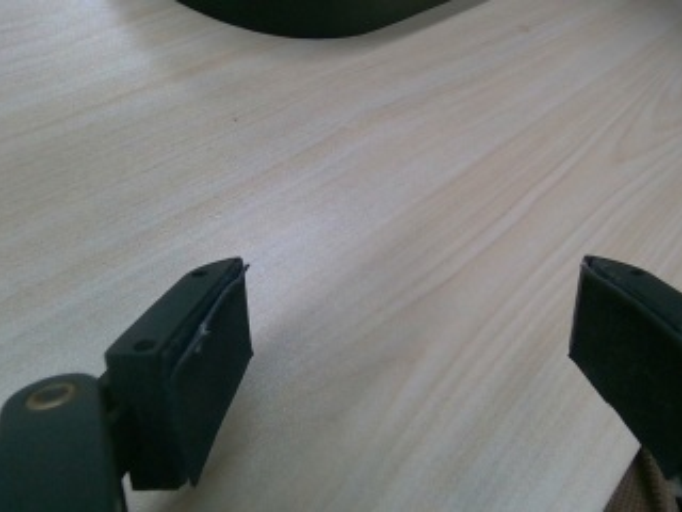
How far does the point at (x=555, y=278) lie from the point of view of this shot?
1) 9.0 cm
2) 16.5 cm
2)
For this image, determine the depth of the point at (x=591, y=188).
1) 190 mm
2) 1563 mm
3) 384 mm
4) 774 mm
1)
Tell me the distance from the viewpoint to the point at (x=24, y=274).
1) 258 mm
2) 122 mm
2)
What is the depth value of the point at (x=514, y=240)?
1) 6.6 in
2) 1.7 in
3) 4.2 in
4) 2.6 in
1)
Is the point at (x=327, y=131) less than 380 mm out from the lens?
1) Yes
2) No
1)
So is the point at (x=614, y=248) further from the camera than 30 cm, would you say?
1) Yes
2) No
2)
